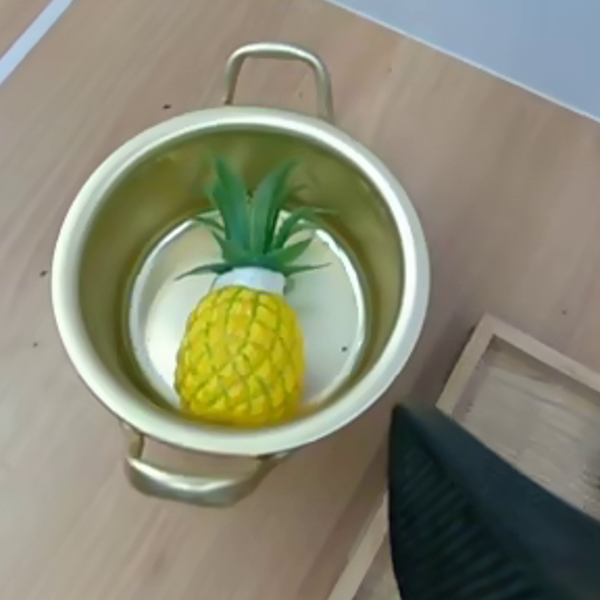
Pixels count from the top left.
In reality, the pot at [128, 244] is 16.3 centimetres wide.
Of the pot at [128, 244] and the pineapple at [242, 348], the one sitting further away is the pot.
